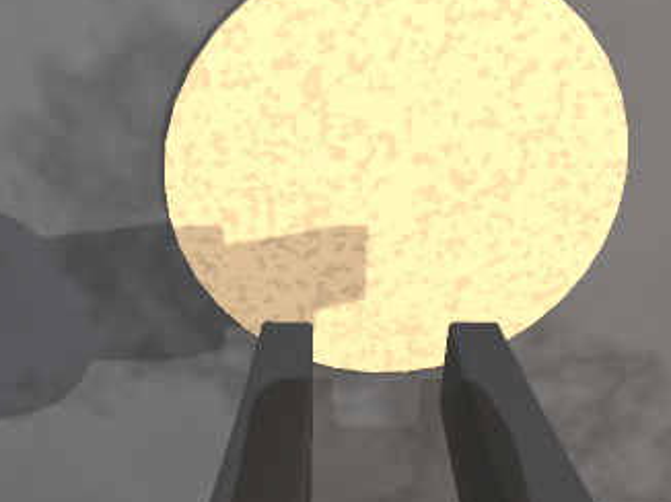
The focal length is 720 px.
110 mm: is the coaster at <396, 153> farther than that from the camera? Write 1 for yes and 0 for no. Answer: 1
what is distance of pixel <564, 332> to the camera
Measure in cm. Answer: 18.0 cm.
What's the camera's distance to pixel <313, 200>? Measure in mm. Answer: 157 mm.
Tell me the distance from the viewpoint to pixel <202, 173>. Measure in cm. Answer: 15.3 cm.
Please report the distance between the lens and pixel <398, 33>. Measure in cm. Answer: 14.0 cm.
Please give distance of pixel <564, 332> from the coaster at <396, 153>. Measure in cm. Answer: 6.7 cm.
